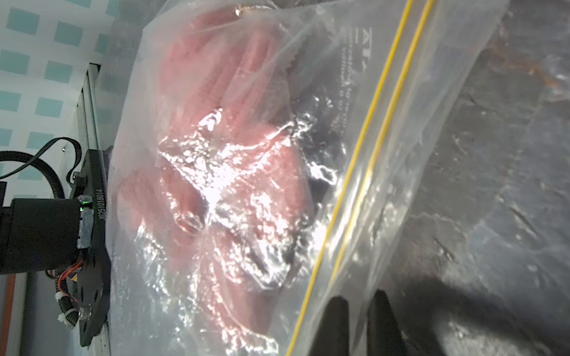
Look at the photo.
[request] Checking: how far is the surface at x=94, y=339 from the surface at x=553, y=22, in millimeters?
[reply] 391 millimeters
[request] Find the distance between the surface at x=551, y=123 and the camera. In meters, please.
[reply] 0.069 meters
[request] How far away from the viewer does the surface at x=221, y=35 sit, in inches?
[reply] 6.1 inches
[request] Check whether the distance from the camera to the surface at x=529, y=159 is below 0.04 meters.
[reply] no
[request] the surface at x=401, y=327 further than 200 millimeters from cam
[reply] no
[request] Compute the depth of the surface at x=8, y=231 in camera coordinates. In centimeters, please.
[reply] 35.0 centimeters
